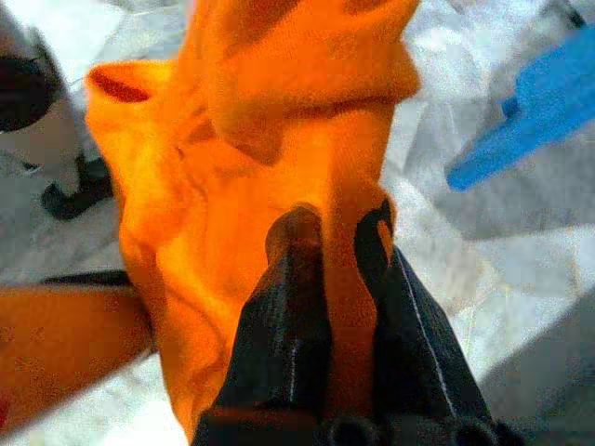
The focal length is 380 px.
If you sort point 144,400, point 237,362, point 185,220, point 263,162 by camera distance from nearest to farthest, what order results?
point 237,362 < point 263,162 < point 185,220 < point 144,400

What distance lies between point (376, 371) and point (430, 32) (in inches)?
34.79

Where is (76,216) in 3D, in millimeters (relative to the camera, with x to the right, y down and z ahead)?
(-349, -10, 597)

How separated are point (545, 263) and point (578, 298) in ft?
0.29

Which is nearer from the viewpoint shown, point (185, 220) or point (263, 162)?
point (263, 162)

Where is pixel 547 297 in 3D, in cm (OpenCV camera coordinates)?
(46.6, 14.0, 69.8)

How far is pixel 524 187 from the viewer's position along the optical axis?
742 millimetres

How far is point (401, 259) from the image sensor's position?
6.9 centimetres

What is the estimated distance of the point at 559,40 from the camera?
830 millimetres

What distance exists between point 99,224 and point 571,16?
1.05 metres

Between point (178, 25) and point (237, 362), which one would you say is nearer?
point (237, 362)

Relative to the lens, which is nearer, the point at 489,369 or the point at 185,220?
the point at 185,220

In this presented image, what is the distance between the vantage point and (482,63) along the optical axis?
0.79m

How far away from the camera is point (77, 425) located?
589 mm

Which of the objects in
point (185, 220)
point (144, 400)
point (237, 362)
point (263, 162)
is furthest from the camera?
point (144, 400)

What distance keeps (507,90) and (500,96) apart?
0.86 inches

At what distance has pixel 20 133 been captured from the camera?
35.7cm

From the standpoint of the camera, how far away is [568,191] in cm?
75.4

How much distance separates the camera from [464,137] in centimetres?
74.4

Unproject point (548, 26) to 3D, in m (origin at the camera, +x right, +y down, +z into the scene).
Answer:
(0.564, -0.439, 0.838)

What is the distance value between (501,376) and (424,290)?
2.374ft

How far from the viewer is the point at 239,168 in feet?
0.39

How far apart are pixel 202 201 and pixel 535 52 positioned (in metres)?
0.95
